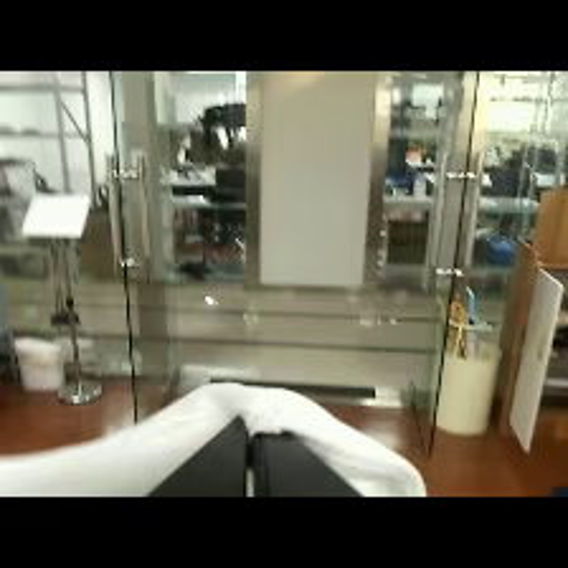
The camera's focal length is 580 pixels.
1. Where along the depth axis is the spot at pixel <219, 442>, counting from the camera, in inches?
Approximately 6.5 inches.
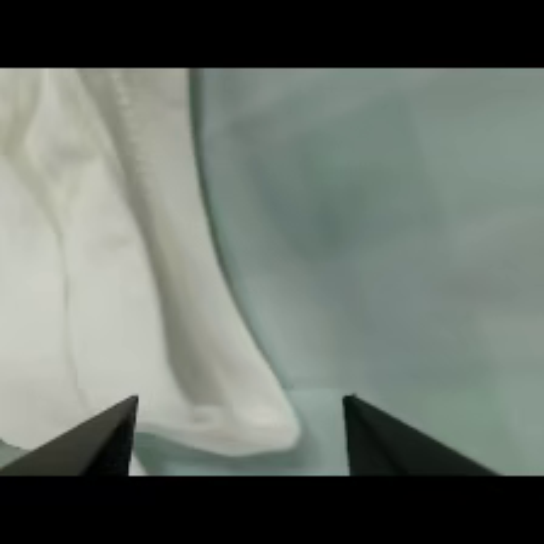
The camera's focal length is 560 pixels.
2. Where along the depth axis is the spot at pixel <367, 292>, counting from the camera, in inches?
Approximately 7.6 inches.
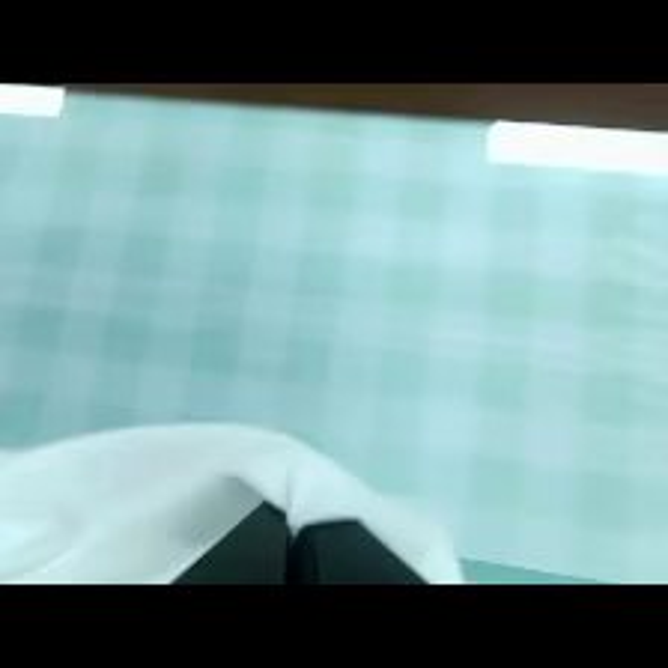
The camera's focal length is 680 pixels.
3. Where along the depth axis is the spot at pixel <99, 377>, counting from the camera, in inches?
Approximately 23.0 inches.
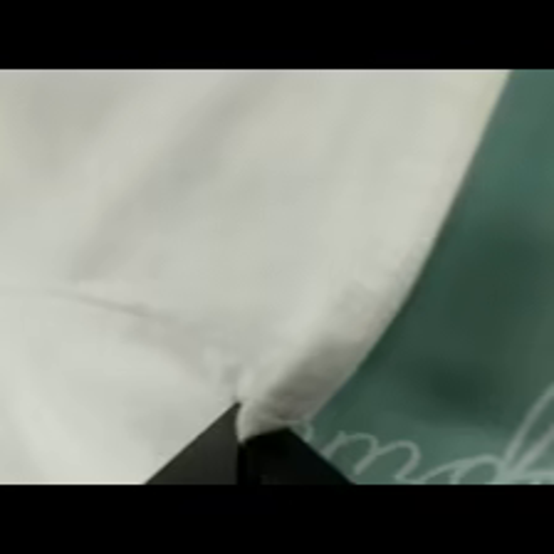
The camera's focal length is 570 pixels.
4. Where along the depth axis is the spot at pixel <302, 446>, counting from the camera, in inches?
Approximately 6.1 inches.
